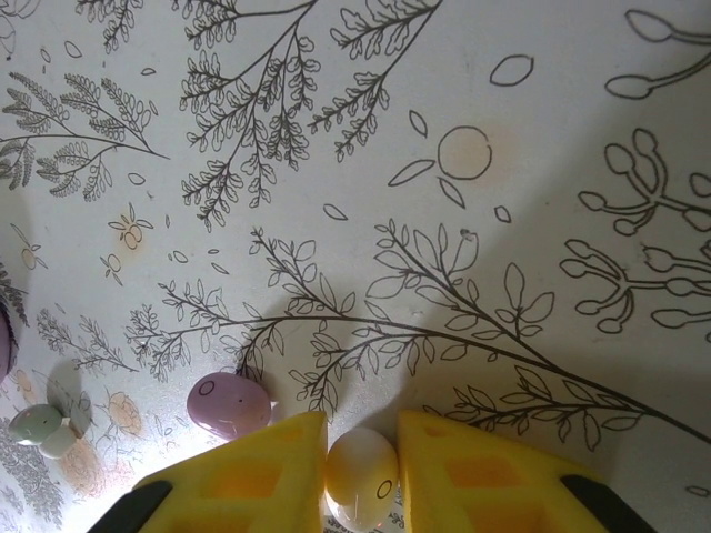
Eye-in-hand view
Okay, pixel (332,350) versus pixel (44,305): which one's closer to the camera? Pixel (332,350).
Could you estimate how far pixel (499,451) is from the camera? 7.1 cm.
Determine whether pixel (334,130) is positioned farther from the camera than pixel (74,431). No.
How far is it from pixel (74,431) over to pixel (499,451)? 17.8 cm.
